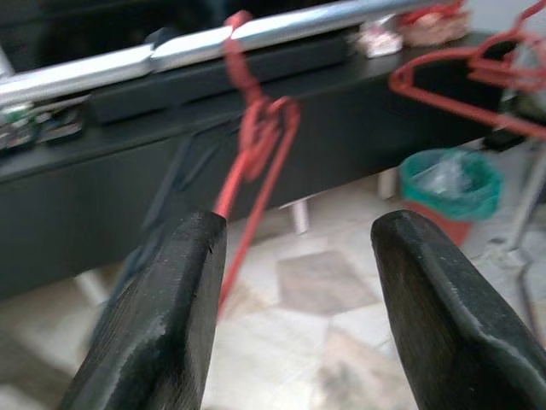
Measured from the camera, the point at x=467, y=219 is 95.8 cm away.
The distance from the point at x=101, y=125 to the point at x=386, y=382 is 100.3 cm.
The depth of the point at x=158, y=138 is 85.1 cm.
Seen from the camera, the point at x=444, y=316 lies at a depth of 6.2 cm.
Taking depth into account, the point at x=158, y=138 and the point at x=435, y=233 are 85.6 cm apart.
